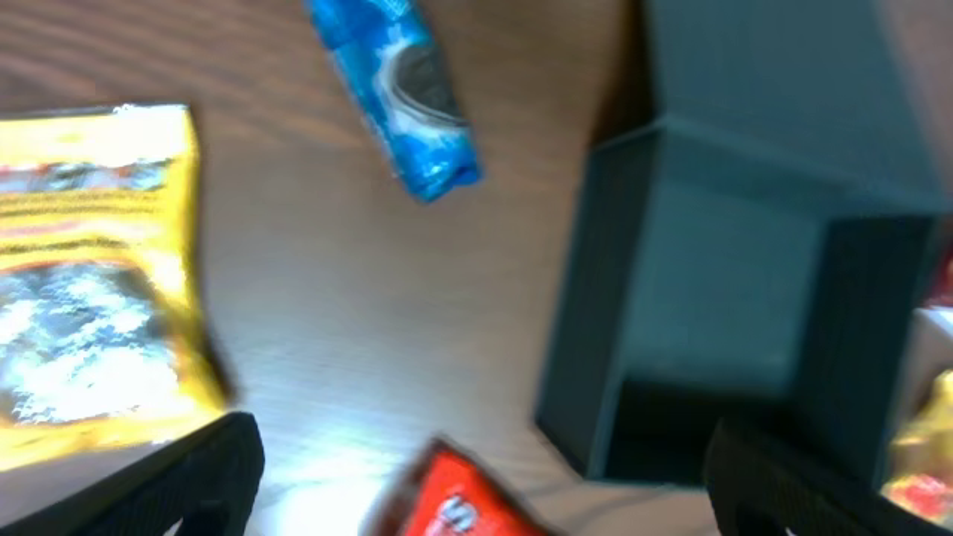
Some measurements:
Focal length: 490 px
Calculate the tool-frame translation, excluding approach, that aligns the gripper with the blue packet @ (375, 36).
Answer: The alignment correction needed for the blue packet @ (375, 36) in the gripper frame is 51 millimeters left and 71 millimeters up.
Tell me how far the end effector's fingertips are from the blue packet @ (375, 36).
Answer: About 211 millimeters from the blue packet @ (375, 36).
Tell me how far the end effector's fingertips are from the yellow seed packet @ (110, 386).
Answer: About 219 millimeters from the yellow seed packet @ (110, 386).
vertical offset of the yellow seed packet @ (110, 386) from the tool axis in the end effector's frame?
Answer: For the arm to point straight at the yellow seed packet @ (110, 386), its up/down shift in the end effector's frame is 78 millimeters down.
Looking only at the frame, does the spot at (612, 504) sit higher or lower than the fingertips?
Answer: The spot at (612, 504) is lower in the frame.
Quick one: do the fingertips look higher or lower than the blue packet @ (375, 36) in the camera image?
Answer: The fingertips are lower in the camera image.
